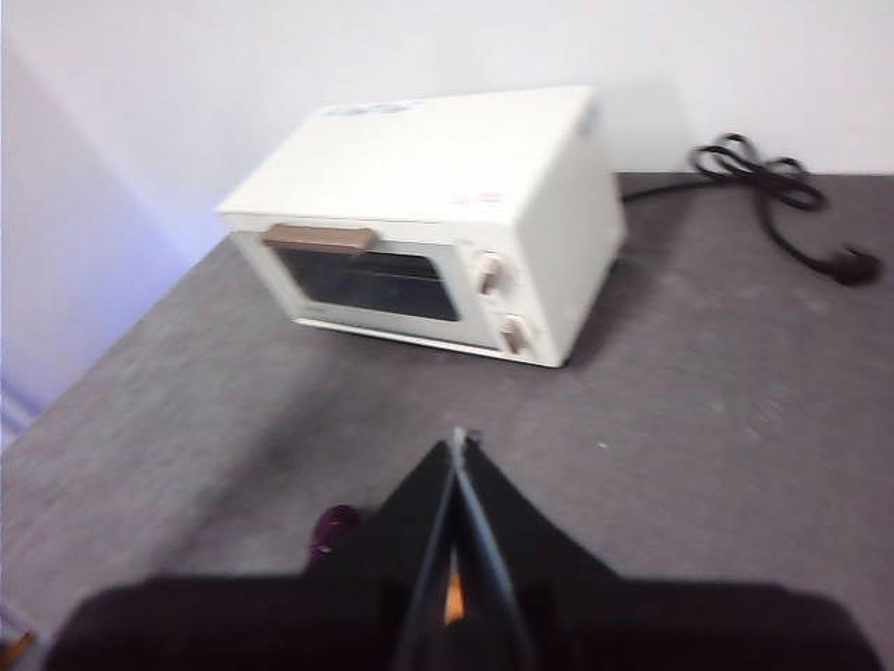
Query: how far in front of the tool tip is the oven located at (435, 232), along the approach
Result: Approx. 41.3 cm
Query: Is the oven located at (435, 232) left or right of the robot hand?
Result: Left
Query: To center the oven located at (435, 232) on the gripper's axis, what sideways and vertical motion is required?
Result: 1.9 cm to the left and 4.1 cm down
